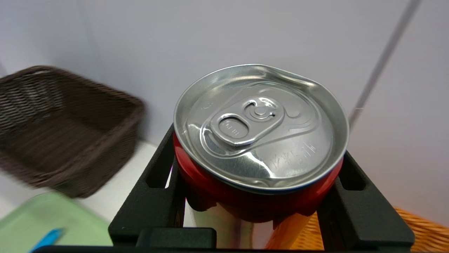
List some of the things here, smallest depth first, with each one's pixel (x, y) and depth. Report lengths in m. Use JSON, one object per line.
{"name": "orange wicker basket", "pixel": [430, 237], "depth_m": 0.273}
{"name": "blue pen", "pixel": [51, 237], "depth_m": 0.297}
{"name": "green cutting board", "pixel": [20, 230], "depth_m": 0.317}
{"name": "dark brown wicker basket", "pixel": [69, 133], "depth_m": 0.462}

